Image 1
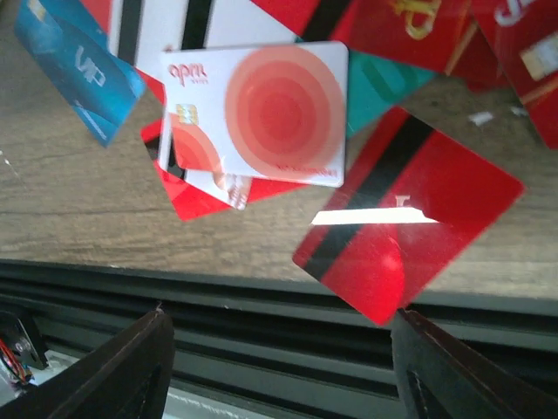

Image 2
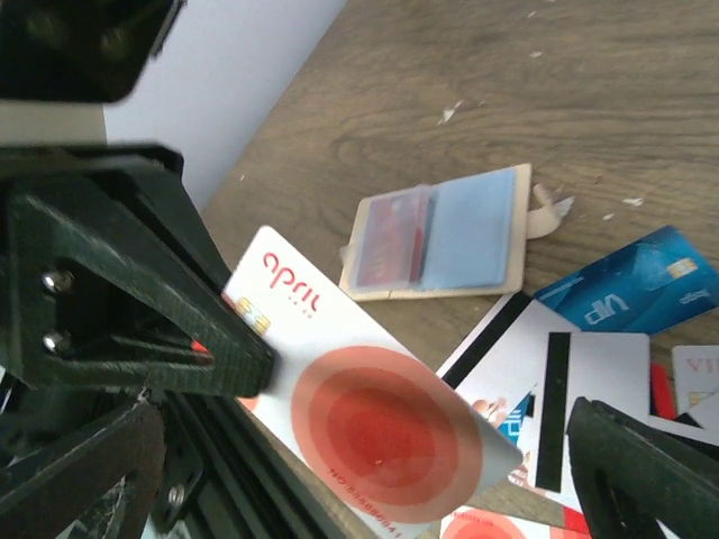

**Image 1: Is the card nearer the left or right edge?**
right

